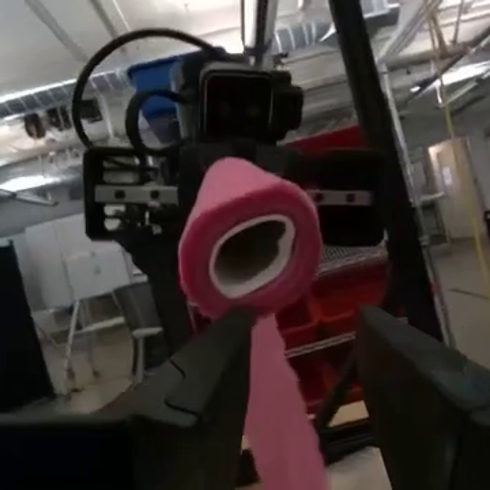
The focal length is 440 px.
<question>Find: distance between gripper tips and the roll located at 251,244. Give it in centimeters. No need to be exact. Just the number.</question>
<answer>3</answer>
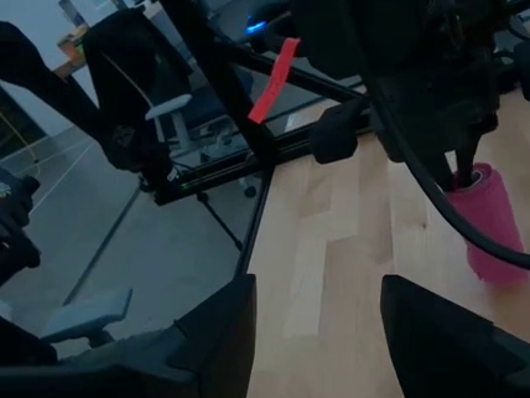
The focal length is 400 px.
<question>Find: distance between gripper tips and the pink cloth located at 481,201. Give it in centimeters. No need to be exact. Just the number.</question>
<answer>25</answer>
